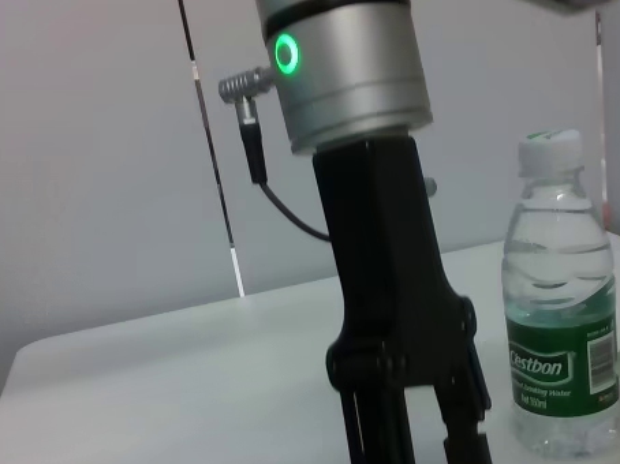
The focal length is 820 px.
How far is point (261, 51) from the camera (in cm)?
78.6
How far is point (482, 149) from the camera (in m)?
0.859
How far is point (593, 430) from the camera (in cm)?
45.7
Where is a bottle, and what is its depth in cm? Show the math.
Location: (560, 287)
Edge pixels: (548, 133), (570, 458)
Span in pixels = sqrt((570 - 548)^2 + (458 - 133)^2) = 326 px
Real span: about 17.9 cm
Depth = focal length * real span / span in pixels = 820 * 17.9 / 326 = 45.0 cm
